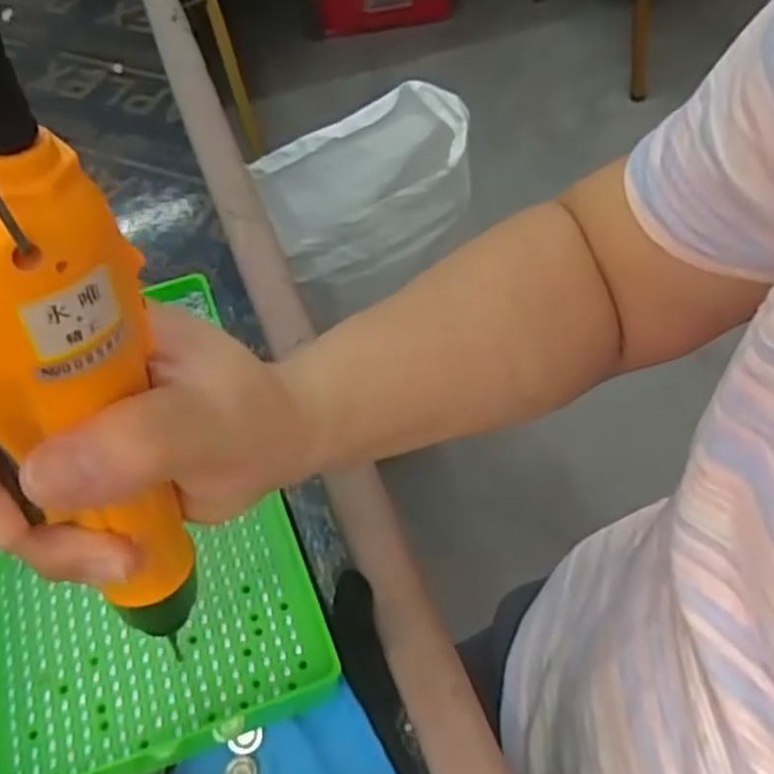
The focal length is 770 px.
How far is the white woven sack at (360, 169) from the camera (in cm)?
71.4
